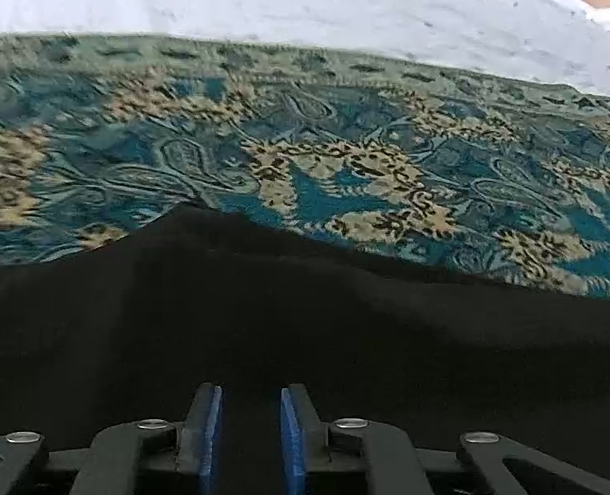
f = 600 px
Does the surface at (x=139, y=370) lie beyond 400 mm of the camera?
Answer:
No
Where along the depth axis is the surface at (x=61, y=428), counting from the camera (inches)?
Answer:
6.9 in
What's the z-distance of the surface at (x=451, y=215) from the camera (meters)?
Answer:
0.349 m
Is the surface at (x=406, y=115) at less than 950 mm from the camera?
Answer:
Yes
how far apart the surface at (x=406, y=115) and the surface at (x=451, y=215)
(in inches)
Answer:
5.7 in
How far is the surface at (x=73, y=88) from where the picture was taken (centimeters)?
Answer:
39.7 cm
